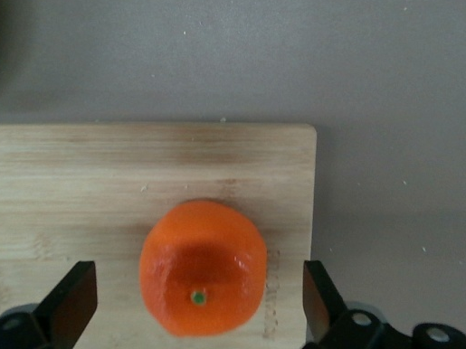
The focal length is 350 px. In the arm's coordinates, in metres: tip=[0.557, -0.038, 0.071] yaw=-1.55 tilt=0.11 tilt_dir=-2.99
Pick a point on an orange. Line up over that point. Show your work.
Orange: pixel (202, 269)
Where the gripper would land: (202, 248)
Gap right in the picture ≈ 0.000 m
Gap up in the picture ≈ -0.010 m
Picture right, in the arm's axes = (cos(yaw), sin(yaw)) = (cos(-1.55), sin(-1.55)) = (0.021, -1.000)
Picture up, in the arm's axes = (-sin(yaw), cos(yaw)) = (1.000, 0.021)
Move = gap right × picture right + gap up × picture up = 0.000 × (0.021, -1.000) + (-0.010) × (1.000, 0.021) = (-0.010, 0.000) m
Target = tip + move = (0.557, -0.038) + (-0.010, 0.000) = (0.547, -0.038) m
Length of the move = √((-0.010)² + 0.000²) = 0.010 m
Lined up before the move (within 0.02 m)? 0.010 < 0.02, so yes
